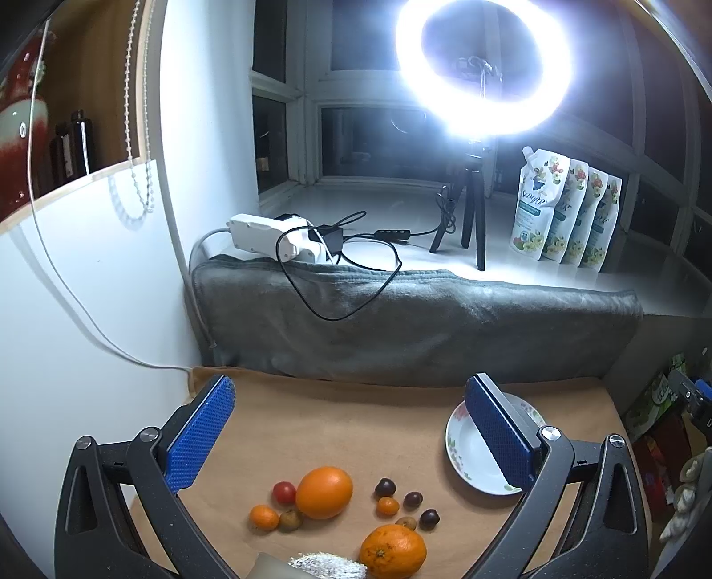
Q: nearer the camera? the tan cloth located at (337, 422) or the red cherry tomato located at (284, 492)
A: red cherry tomato
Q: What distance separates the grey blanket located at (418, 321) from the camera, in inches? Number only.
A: 14.3
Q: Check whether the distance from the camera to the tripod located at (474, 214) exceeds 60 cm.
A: no
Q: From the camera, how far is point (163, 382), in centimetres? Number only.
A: 34.0
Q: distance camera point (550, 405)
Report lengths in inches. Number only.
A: 14.7
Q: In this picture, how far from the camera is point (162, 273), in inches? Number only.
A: 13.3
